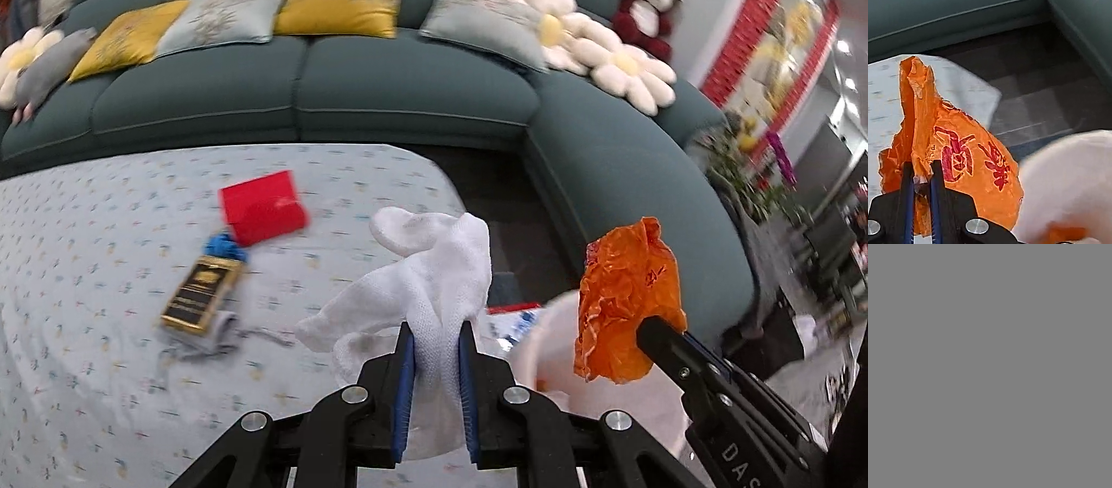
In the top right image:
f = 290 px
### Is the orange plastic bag at [958, 164] nearer to the point the photo was taken from than the spot at pixel [892, 7]?
Yes.

### Depth of the spot at pixel [1054, 119] from the viewer? Report lengths in cm.
94.5 cm.

### How far is the orange plastic bag at [958, 164] to the spot at pixel [1082, 114]? Report lengths in cm.
87.8 cm.

### Depth reading at the spot at pixel [887, 64]? Report lengths in cm.
49.9 cm.

